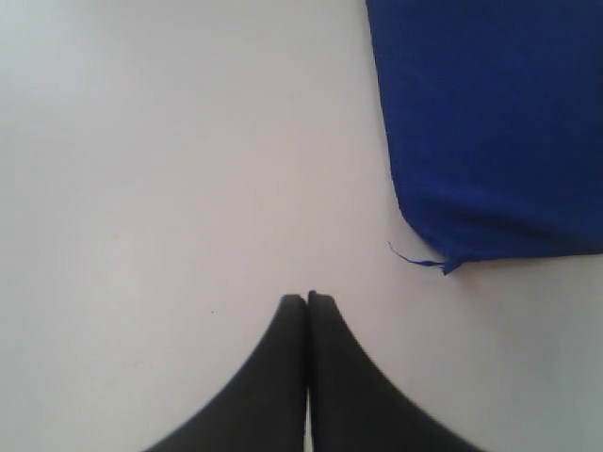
| distance from camera to point (213,192) (millimeters) | 344 |
| foreground pick, point (176,378) vs point (259,56) | point (176,378) |
| range point (465,341) to point (213,192) (millimeters) | 208 |
